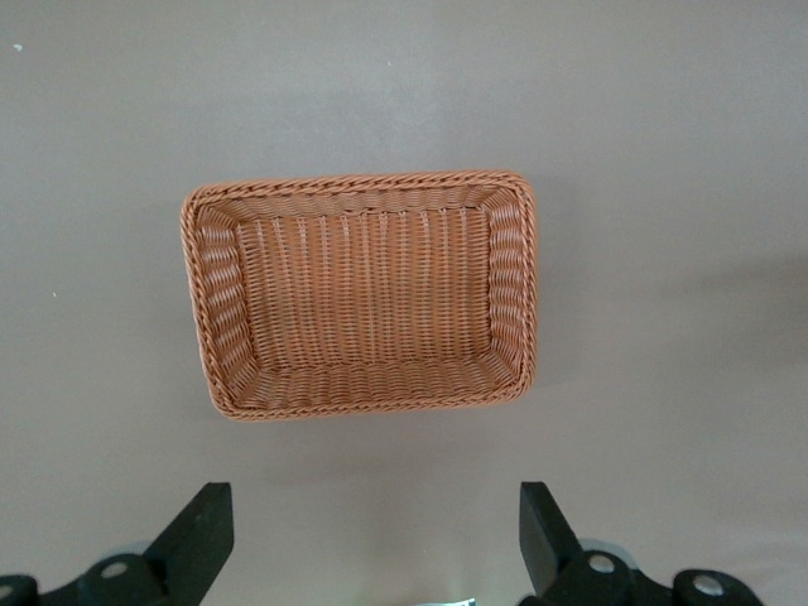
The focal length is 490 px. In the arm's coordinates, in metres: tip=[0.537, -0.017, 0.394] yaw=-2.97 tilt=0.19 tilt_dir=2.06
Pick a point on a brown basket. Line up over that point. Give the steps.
Brown basket: pixel (360, 297)
Spot straight below the gripper: (376, 272)
Error right in the picture: about -0.019 m
Error up in the picture: about -0.028 m
Picture right, in the arm's axes = (cos(yaw), sin(yaw)) = (cos(-2.97), sin(-2.97)) = (-0.985, -0.171)
Picture up, in the arm's axes = (-sin(yaw), cos(yaw)) = (0.171, -0.985)
Move = error right * picture right + error up * picture up = -0.019 * (-0.985, -0.171) + (-0.028) * (0.171, -0.985) = (0.014, 0.031) m
Goal = tip + move = (0.537, -0.017) + (0.014, 0.031) = (0.551, 0.014) m
Length of the move = sqrt(0.014^2 + 0.031^2) = 0.034 m
Lined up before moving (within 0.02 m)? 0.034 >= 0.02, so no
